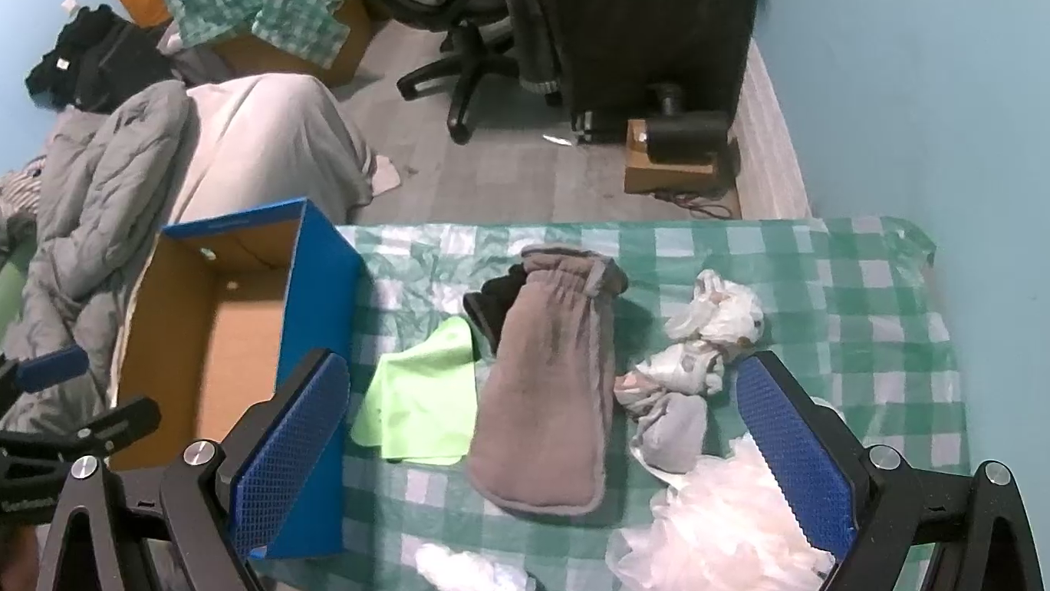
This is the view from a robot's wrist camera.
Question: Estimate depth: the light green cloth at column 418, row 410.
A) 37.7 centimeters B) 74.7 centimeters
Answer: A)

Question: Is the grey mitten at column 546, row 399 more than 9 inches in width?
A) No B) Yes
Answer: A)

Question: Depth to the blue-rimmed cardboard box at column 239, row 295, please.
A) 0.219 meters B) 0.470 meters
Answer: B)

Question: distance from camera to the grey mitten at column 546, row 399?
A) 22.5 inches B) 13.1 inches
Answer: B)

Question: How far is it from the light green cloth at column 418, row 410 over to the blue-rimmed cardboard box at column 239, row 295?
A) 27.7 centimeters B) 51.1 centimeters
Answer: A)

